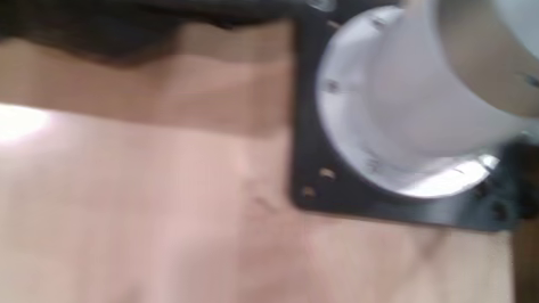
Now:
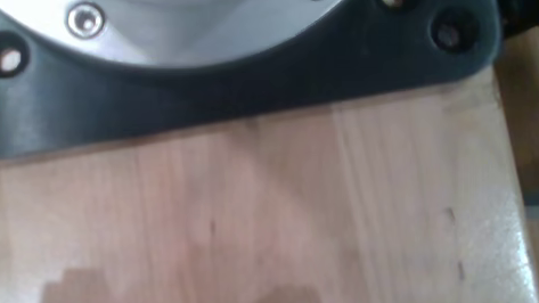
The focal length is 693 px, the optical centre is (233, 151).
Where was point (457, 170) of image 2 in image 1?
[489, 268]
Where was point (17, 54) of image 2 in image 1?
[333, 171]
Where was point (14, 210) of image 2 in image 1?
[316, 234]
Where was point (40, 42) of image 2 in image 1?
[354, 170]
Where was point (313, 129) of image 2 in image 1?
[437, 235]
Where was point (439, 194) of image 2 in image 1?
[481, 276]
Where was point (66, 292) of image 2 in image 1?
[331, 274]
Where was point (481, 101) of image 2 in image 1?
[502, 243]
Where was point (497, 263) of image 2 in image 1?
out of view
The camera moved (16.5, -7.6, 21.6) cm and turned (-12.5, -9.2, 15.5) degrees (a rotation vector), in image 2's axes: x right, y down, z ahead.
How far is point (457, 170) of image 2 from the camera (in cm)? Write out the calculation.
Match in image 1: (489, 268)
Lens distortion: small
Without the rotation = (489, 268) rotated by (12.5, 9.2, -15.5) degrees = (626, 26)
Parallax in x = 626 - 457 = 169 px
Pixels from centre = 626 - 233 = 393 px
Depth = (focal length * move right - pixels from centre * move ahead) / parallax = (693 * 16.5 - 393 * 21.6) / 169 = (11434.5 - 8488.8) / 169 = 2945.7 / 169 = 17.4 cm
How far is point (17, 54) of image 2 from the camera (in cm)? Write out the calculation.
Match in image 1: (333, 171)
Lens distortion: small
Without the rotation = (333, 171) rotated by (12.5, 9.2, -15.5) degrees = (434, -28)
Parallax in x = 434 - 17 = 417 px
Pixels from centre = 434 - 233 = 201 px
Depth = (focal length * move right - pixels from centre * move ahead) / parallax = (693 * 16.5 - 201 * 21.6) / 417 = (11434.5 - 4341.6) / 417 = 7092.9 / 417 = 17.0 cm
